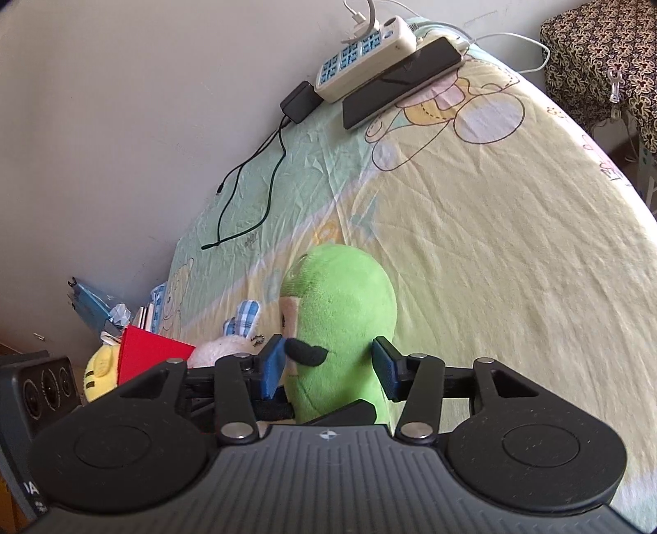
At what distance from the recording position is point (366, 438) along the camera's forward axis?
5.4 cm

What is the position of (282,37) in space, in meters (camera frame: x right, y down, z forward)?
(-0.078, -0.376, 0.396)

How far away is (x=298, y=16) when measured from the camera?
14.48 inches

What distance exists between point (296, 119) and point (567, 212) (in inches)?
16.93

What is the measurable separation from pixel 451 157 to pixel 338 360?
0.18 meters

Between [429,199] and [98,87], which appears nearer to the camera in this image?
[429,199]

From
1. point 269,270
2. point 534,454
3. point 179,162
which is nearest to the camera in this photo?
point 534,454

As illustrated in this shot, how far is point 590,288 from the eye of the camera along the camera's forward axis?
120 mm

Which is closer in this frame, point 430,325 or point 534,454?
point 534,454

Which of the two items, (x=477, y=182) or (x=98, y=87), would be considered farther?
(x=98, y=87)

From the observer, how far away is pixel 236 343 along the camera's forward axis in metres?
0.27

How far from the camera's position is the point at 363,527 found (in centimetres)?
3.3

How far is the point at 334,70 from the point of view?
0.38 metres

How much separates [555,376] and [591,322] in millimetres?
34

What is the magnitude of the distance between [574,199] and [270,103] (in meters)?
0.51

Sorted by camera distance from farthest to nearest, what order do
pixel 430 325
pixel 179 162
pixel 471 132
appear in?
pixel 179 162 > pixel 471 132 > pixel 430 325

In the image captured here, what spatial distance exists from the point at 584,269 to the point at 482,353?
0.254ft

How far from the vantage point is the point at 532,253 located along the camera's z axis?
153 millimetres

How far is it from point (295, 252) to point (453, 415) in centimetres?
23.1

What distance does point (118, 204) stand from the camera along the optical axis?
2.043ft

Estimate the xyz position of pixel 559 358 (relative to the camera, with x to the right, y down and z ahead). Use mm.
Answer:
(119, 47, 121)

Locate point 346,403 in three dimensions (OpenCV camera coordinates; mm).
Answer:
(8, 65, 135)

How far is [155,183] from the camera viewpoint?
1.958 ft
